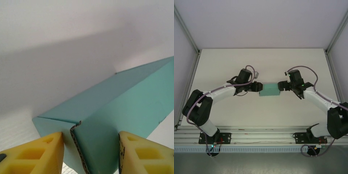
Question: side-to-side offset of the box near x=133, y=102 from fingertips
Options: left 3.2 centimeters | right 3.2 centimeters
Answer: right 3.2 centimeters

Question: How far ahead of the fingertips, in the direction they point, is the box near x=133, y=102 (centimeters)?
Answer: 2.4 centimeters

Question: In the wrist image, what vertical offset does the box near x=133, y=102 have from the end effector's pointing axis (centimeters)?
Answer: Up 1.4 centimeters

